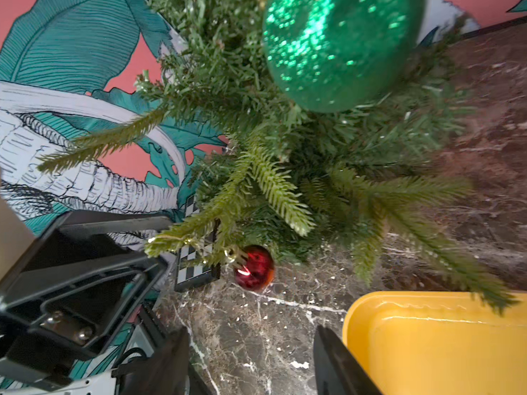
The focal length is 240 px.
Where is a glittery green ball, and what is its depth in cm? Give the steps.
Pixel: (341, 32)
Opposite edges: (264, 48), (412, 48)
Size in the image = 412 - 264 = 148 px
Physical size ≈ 5.1 cm
Depth = focal length · physical size / size in the image = 240 · 5.1 / 148 = 8.3 cm
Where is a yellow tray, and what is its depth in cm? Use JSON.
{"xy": [443, 355], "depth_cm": 26.7}
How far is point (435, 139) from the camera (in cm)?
17.5
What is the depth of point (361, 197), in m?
0.218
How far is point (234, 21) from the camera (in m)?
0.129
